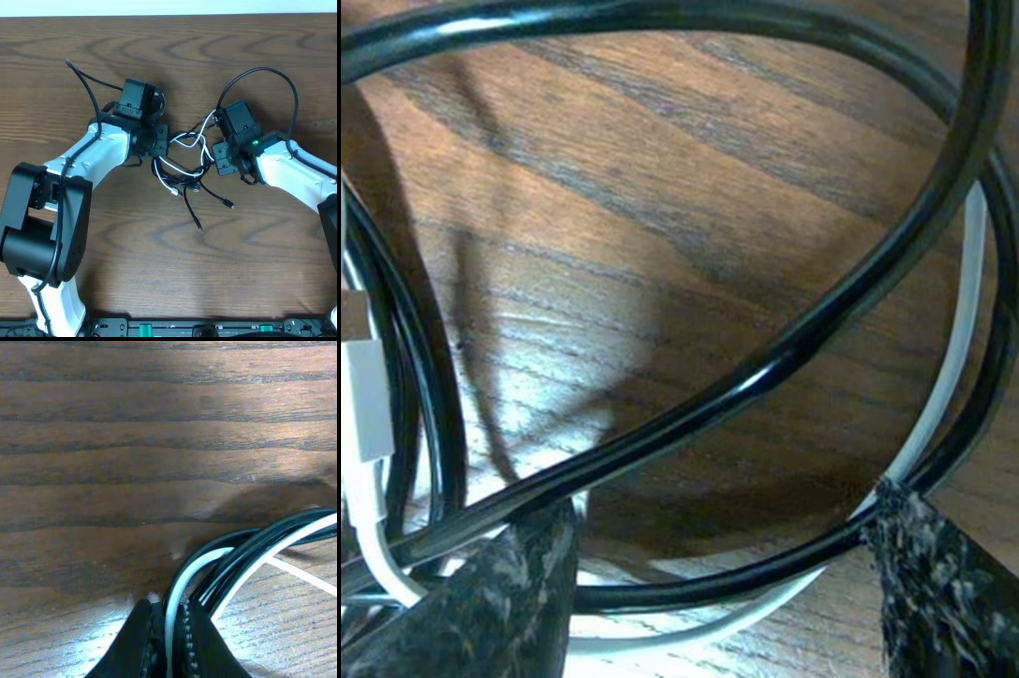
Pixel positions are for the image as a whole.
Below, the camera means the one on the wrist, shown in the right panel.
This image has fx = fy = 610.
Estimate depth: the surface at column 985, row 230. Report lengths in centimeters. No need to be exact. 10 centimeters
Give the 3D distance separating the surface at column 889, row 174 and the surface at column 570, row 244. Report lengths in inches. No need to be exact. 2 inches
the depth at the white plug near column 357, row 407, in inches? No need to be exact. 4 inches
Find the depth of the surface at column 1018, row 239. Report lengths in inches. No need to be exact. 4 inches
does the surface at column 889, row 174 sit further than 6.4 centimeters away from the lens yes
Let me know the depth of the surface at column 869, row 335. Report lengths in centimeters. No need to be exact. 10 centimeters
